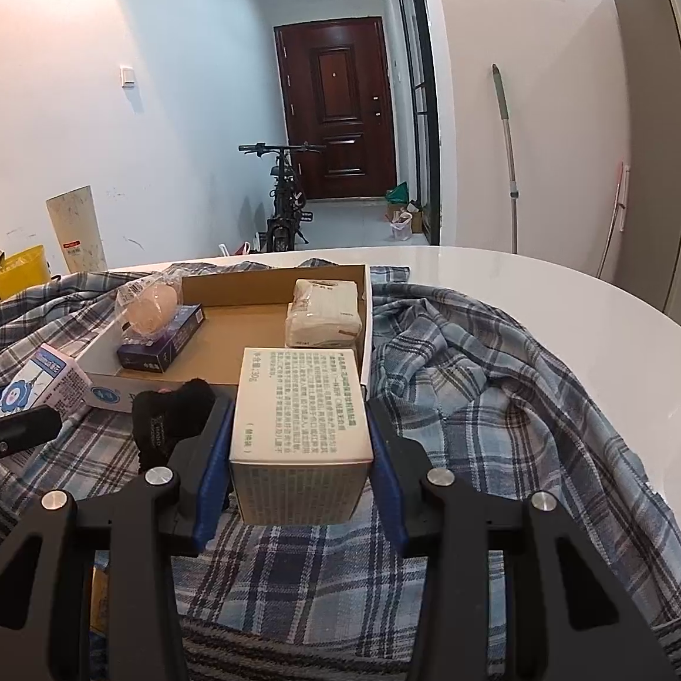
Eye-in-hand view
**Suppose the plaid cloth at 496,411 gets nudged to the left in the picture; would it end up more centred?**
yes

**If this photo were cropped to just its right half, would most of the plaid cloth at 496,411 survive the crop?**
yes

